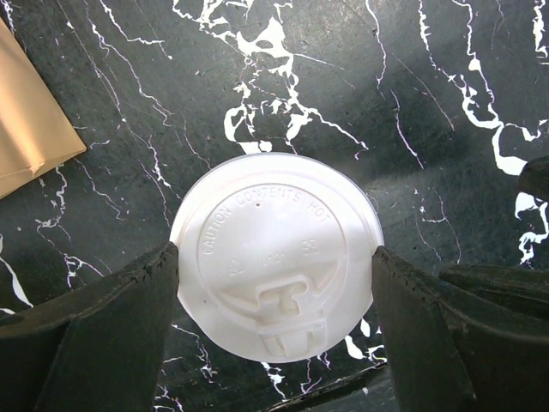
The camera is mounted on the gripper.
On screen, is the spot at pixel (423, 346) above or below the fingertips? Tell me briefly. In the 2D image, the spot at pixel (423, 346) is below the fingertips.
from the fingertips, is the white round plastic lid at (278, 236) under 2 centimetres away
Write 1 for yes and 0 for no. 1
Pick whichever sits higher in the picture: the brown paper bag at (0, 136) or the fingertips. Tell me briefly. In the picture, the brown paper bag at (0, 136) appears higher than the fingertips.
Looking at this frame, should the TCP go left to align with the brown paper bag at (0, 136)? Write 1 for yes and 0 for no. 1
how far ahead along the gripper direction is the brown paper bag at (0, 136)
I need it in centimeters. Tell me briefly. 5 centimetres along the approach axis.
